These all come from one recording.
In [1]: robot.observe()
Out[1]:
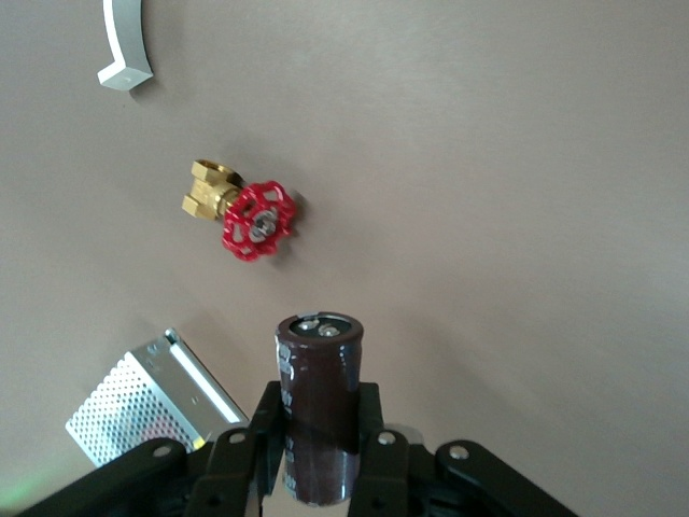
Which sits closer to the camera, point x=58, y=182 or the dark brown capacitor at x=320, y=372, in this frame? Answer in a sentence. It's the dark brown capacitor at x=320, y=372.
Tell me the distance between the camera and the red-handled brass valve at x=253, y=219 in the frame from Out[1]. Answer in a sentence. It's roughly 238 mm from the lens.
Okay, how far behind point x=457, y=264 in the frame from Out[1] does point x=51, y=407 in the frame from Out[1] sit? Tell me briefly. Roughly 143 mm.
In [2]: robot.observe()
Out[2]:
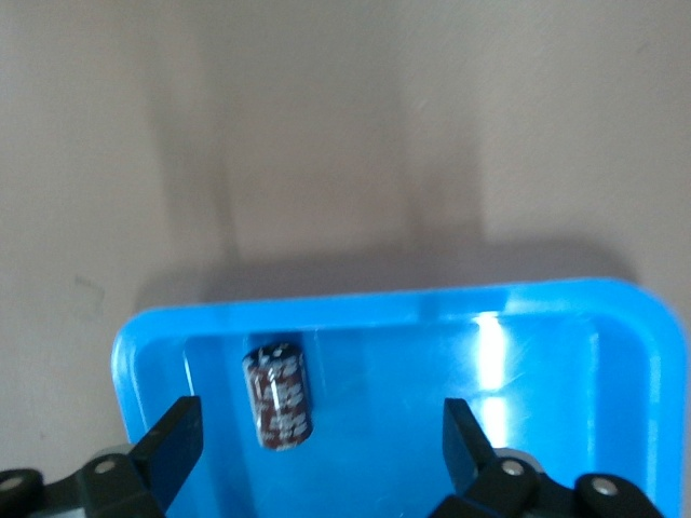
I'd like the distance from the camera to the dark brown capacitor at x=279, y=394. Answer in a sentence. I'd say 204 mm.
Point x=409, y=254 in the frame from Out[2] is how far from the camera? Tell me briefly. About 205 mm.
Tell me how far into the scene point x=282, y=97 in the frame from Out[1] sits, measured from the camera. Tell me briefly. Roughly 261 mm.
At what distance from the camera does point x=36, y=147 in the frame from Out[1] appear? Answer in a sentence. It's about 333 mm away.
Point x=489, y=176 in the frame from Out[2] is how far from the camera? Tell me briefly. Maybe 190 mm.
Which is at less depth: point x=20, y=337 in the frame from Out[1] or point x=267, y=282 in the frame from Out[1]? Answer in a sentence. Point x=267, y=282 in the frame from Out[1] is in front.
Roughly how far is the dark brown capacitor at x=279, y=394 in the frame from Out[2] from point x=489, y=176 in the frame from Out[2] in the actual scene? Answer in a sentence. It's about 143 mm.
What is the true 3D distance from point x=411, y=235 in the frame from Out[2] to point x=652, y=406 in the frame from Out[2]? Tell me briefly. Roughly 123 mm in a straight line.
